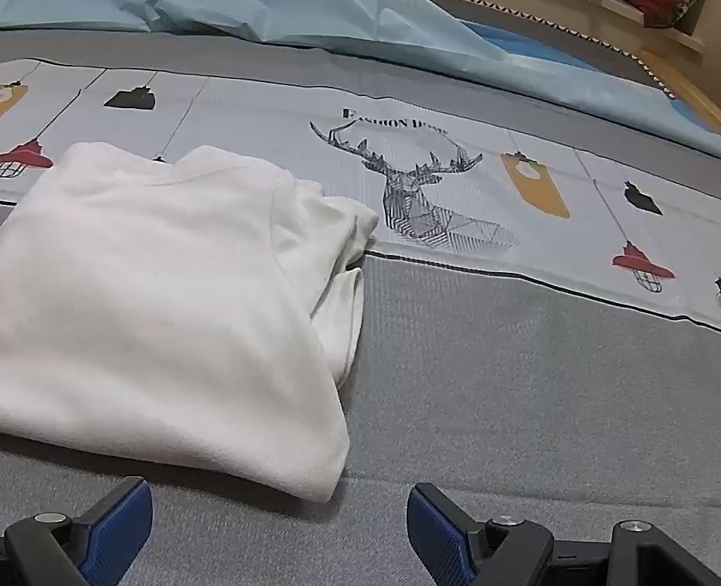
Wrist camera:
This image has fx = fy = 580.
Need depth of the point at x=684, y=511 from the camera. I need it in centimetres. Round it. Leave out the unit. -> 32
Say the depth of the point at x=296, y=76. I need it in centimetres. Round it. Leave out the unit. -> 70
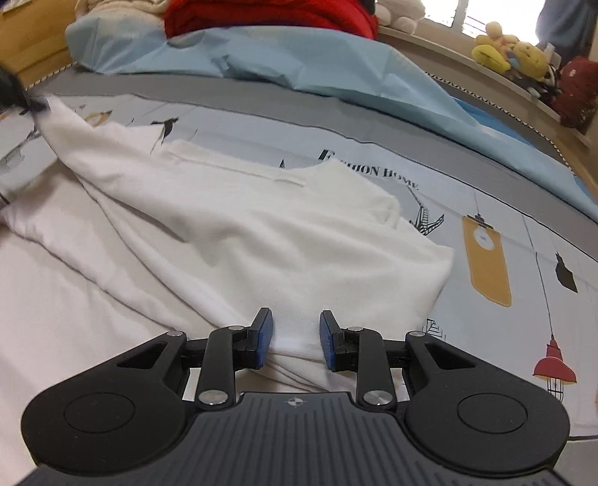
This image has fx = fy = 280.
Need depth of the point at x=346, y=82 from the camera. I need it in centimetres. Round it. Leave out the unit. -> 45
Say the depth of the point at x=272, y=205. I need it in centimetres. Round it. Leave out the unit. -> 20
